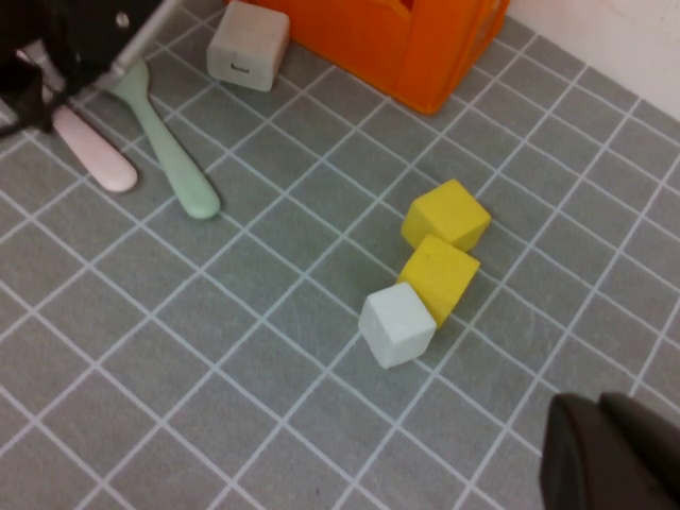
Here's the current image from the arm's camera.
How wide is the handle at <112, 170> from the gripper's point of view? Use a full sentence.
Measured across, the handle at <112, 170> comes to 21mm.
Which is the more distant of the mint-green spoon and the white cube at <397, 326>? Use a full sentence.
In terms of distance to the camera, between the mint-green spoon and the white cube at <397, 326> the larger belongs to the mint-green spoon.
